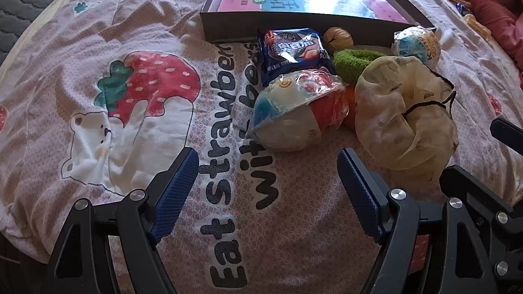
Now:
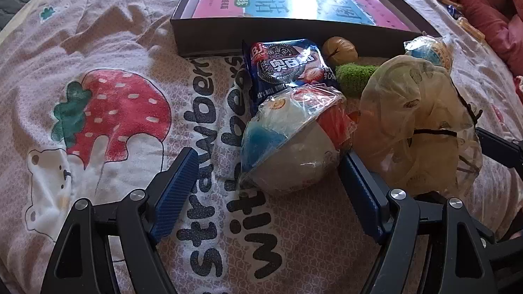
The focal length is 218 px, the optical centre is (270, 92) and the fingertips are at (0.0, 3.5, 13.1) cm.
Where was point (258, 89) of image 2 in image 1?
[268, 64]
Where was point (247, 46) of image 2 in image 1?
[261, 34]
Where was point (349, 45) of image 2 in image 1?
[345, 34]
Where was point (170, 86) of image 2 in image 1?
[200, 63]
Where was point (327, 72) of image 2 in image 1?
[322, 53]
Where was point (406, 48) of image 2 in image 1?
[395, 38]
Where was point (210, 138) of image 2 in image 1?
[230, 101]
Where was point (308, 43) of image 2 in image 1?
[310, 31]
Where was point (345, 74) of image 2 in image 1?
[339, 62]
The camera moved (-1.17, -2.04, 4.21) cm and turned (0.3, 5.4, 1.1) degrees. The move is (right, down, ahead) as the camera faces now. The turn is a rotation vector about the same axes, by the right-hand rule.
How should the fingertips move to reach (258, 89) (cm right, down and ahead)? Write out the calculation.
Same point in image 1: (268, 64)
Lens distortion: small
Without the rotation = (268, 64) rotated by (-0.3, -5.4, -1.1) degrees = (247, 65)
Parallax in y = 65 - 89 = -24 px
Pixels from centre = 65 - 92 = -27 px
Depth = (focal length * move down - pixels from centre * move ahead) / parallax = (218 * (-2.04) - (-27) * 4.21) / (-24) = (-444.72 - (-113.67)) / (-24) = -331.05 / (-24) = 13.8 cm
Right of the camera = (x - centre x) * depth / focal length = (258 - 270) * 13.8 / 218 = -0.8 cm
Down from the camera = (y - centre y) * depth / focal length = (89 - 92) * 13.8 / 218 = -0.2 cm
Offset = (right, down, depth) - fingertips = (-0.8, -0.2, 13.8) - (0.0, 3.5, 13.1) = (-0.8, -3.7, 0.7) cm
Is that point where the fingertips would close? no
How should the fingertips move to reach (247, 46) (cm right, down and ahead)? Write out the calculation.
Same point in image 1: (261, 34)
Lens distortion: too large to triangulate
Depth by eye ~ 16.2 cm
Right of the camera = (x - centre x) * depth / focal length = (247 - 270) * 16.2 / 218 = -1.7 cm
Down from the camera = (y - centre y) * depth / focal length = (46 - 92) * 16.2 / 218 = -3.4 cm
Offset = (right, down, depth) - fingertips = (-1.7, -3.4, 16.2) - (0.0, 3.5, 13.1) = (-1.7, -6.9, 3.1) cm
Is that point where the fingertips would close? no
